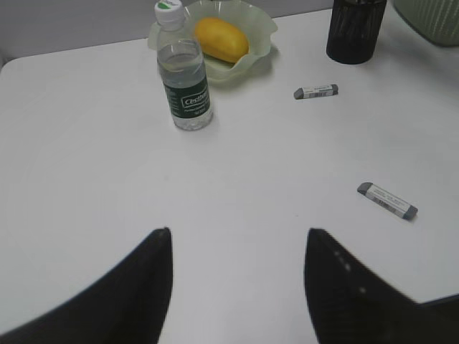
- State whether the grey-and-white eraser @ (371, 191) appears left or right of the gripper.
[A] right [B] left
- A
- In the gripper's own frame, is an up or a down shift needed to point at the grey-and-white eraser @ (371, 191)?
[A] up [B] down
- B
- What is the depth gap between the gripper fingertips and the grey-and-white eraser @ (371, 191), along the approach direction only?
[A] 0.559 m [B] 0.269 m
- B
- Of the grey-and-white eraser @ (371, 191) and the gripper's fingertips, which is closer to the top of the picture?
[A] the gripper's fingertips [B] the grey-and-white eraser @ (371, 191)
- B
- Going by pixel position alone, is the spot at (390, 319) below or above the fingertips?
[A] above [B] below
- B
